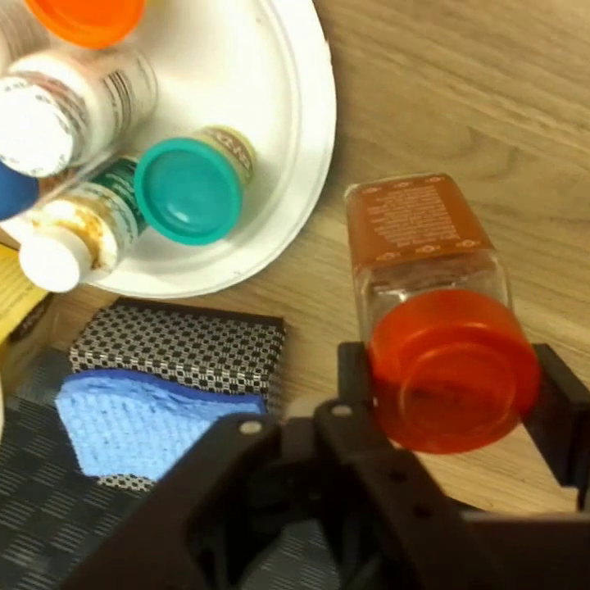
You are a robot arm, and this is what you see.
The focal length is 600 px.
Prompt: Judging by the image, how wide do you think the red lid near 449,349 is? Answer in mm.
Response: 39

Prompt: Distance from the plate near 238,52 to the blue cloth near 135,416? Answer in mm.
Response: 195

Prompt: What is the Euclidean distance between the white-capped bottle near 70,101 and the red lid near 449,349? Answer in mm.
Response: 189

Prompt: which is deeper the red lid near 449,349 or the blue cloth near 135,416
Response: blue cloth

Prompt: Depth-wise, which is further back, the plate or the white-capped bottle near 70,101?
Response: plate

